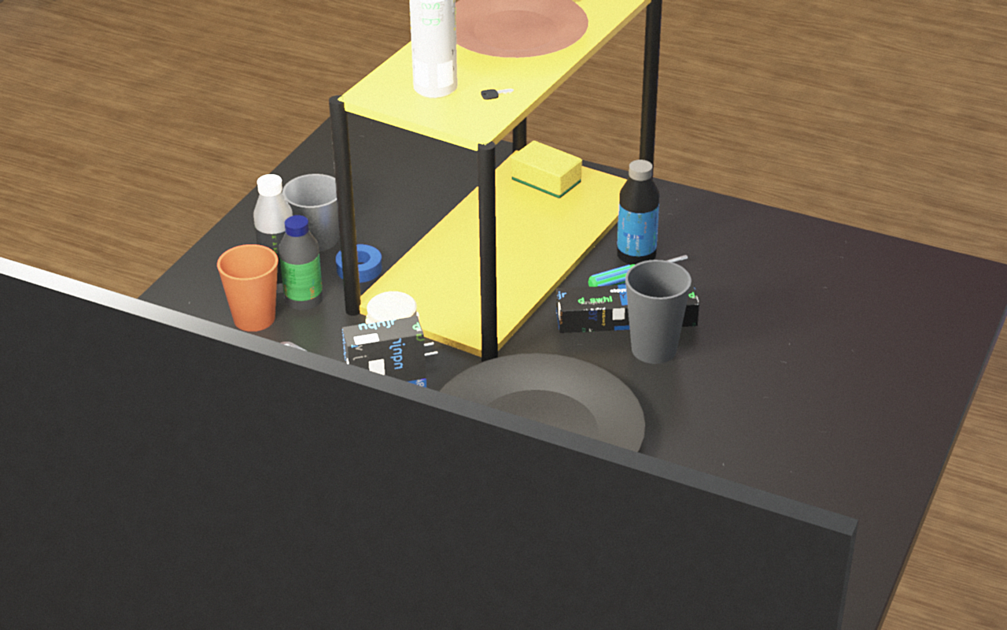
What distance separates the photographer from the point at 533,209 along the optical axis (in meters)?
2.433

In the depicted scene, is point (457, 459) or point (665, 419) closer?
point (457, 459)

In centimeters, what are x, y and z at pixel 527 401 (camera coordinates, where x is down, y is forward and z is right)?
(10.5, 211.9, 2.9)

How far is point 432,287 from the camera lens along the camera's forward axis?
2.292m

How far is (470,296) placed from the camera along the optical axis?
227.5cm

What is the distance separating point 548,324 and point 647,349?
148 millimetres

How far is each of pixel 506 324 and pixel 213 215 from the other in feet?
5.662

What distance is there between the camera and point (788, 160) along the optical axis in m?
3.971

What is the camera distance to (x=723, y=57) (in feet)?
14.264

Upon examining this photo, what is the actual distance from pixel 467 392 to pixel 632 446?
0.221m

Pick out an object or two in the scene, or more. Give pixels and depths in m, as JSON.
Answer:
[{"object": "key", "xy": [494, 93], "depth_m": 2.079}, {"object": "plate", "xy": [518, 27], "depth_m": 2.208}]

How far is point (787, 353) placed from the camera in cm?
219.4

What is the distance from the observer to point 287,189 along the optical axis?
236.1 cm

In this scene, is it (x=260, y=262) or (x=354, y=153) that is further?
(x=354, y=153)

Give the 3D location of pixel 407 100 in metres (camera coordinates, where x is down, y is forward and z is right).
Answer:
(-0.256, 2.074, -0.115)

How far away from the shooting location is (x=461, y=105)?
81.23 inches

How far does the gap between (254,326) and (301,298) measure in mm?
74
